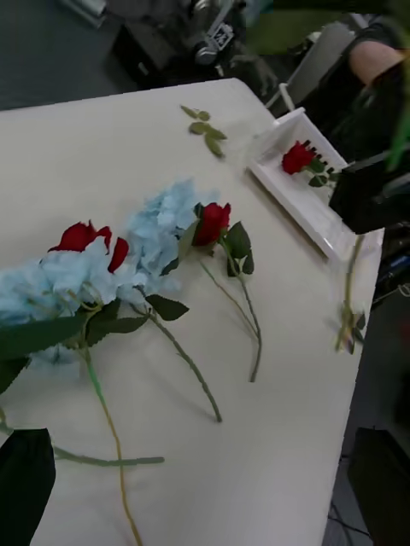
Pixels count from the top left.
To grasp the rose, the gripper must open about 3.1 inches.
